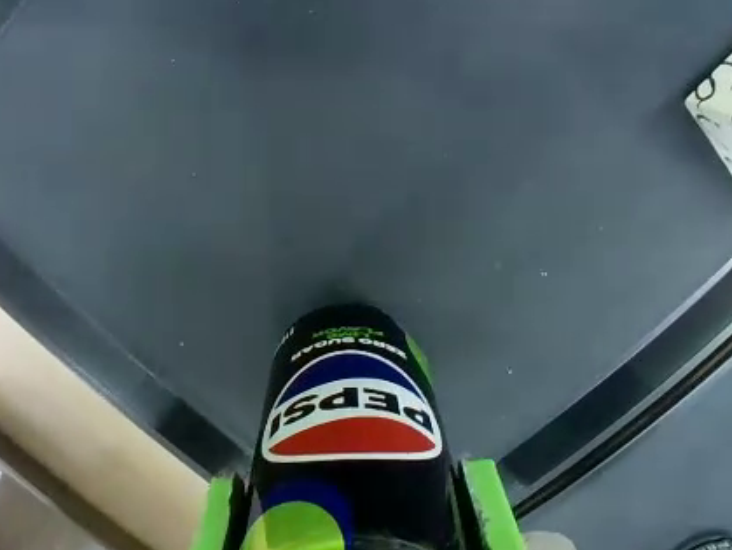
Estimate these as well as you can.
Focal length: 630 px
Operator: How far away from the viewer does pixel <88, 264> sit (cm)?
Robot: approximately 20.3 centimetres
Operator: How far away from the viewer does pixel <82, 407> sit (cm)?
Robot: approximately 22.6 centimetres
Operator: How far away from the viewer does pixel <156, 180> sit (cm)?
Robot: approximately 19.4 centimetres
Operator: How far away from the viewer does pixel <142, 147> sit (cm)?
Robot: approximately 18.9 centimetres
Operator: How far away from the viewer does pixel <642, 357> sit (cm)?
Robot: approximately 22.2 centimetres
